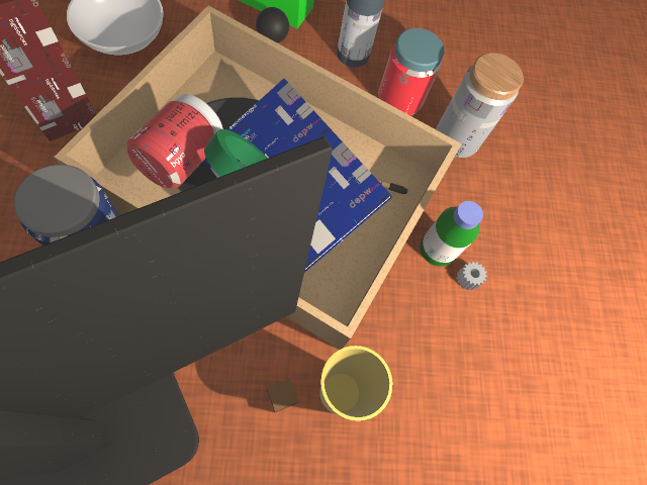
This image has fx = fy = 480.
measured distance the bottle seen at (451, 233) to the jar seen at (174, 140): 335 millimetres
camera depth of the cup seen at (356, 383): 565 millimetres
the surface at (141, 476) depth value: 499 millimetres
the block seen at (282, 395) / the cup seen at (356, 383) distance: 92 millimetres
